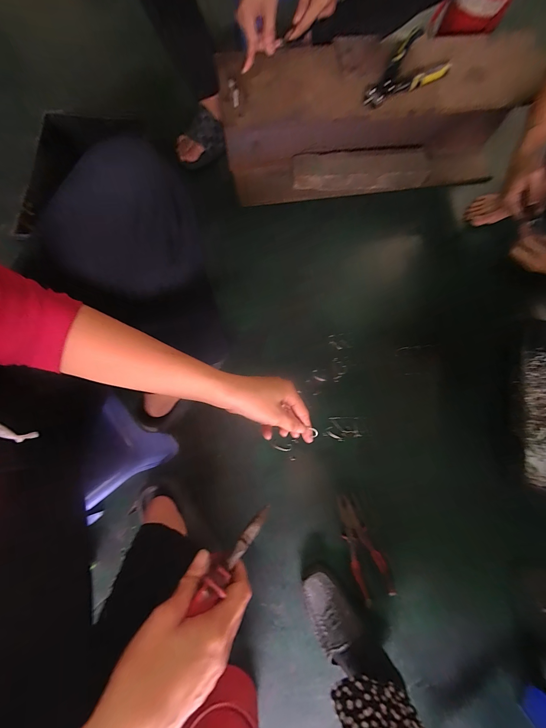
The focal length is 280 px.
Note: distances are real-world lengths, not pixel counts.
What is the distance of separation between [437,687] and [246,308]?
837 mm

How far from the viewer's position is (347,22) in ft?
2.061

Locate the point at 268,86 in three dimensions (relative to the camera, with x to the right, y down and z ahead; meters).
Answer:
(-0.010, -0.560, 0.562)

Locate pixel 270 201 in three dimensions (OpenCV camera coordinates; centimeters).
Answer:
(-0.6, -43.3, 74.3)

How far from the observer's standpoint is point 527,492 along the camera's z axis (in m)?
0.541

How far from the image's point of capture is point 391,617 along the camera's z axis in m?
0.540

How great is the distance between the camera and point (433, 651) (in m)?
0.535

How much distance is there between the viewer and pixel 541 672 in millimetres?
521

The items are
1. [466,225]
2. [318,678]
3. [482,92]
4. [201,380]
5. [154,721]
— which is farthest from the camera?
[466,225]

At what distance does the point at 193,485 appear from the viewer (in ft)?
1.866

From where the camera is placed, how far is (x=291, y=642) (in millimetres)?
525

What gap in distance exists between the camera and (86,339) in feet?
0.879

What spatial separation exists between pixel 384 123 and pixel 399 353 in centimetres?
50.9

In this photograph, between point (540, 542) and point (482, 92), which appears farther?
point (482, 92)

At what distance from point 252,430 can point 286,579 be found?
0.290 metres

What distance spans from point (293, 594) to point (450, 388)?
1.718 feet

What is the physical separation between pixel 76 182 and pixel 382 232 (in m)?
0.718

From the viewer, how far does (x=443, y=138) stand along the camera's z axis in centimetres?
74.1

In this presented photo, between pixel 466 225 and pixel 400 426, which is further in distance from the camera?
pixel 466 225

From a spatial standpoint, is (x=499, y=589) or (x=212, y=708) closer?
(x=212, y=708)

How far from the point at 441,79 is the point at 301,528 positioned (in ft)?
3.160

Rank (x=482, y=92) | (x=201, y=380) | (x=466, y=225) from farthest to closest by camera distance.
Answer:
1. (x=466, y=225)
2. (x=482, y=92)
3. (x=201, y=380)

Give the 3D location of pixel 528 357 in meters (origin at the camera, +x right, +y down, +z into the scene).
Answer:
(0.595, -0.016, 0.648)
